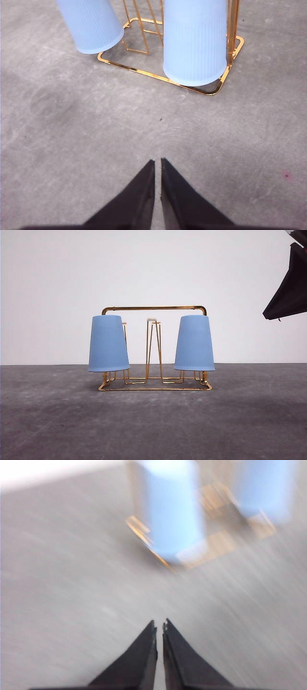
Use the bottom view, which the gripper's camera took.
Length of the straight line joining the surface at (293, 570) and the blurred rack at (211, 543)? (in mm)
134
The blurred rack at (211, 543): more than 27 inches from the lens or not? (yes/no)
no
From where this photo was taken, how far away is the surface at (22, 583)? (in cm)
34.4
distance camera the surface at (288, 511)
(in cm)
44.3
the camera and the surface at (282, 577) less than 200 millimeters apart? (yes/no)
no
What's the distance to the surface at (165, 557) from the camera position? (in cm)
31.4
